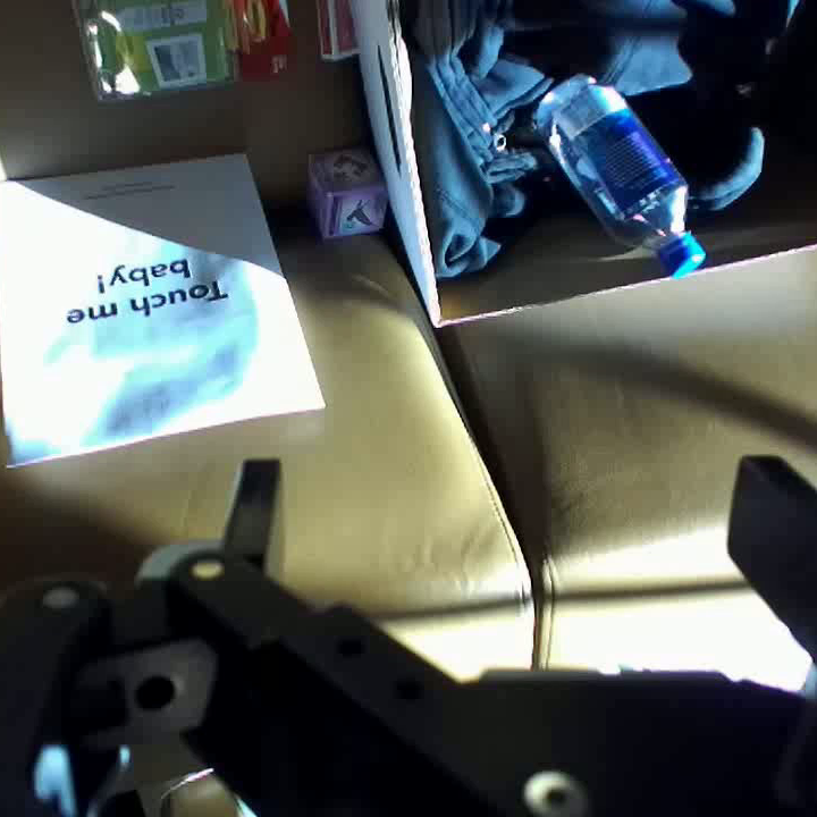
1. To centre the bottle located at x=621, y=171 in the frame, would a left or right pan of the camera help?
right
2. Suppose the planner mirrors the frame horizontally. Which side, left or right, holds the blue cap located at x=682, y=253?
left
